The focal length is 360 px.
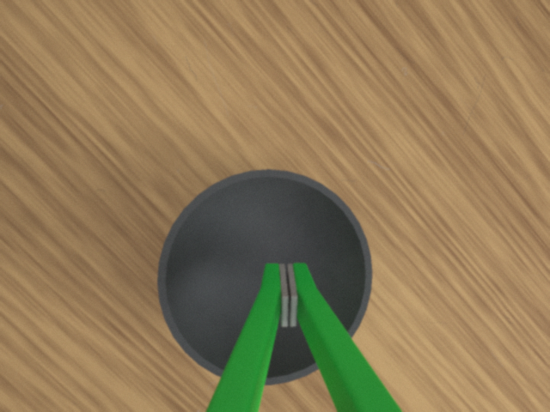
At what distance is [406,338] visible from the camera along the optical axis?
0.579 ft

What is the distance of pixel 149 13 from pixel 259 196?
9.4cm

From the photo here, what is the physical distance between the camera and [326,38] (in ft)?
0.554

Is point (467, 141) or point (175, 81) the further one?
point (467, 141)

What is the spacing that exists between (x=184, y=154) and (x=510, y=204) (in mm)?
165

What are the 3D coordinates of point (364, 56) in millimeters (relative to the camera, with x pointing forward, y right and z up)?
(172, 43, 72)

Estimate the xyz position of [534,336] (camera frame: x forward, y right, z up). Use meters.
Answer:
(0.187, 0.136, -0.069)

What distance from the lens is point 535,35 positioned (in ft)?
0.608

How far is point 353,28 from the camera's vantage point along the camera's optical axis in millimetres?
171

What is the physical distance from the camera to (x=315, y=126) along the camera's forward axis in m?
0.169

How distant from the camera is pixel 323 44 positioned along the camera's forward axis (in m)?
0.169

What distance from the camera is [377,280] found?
174 mm

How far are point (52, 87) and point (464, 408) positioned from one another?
246mm

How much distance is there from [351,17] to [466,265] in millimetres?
135

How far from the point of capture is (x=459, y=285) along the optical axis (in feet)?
0.592

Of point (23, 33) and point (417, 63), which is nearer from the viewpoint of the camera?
point (23, 33)
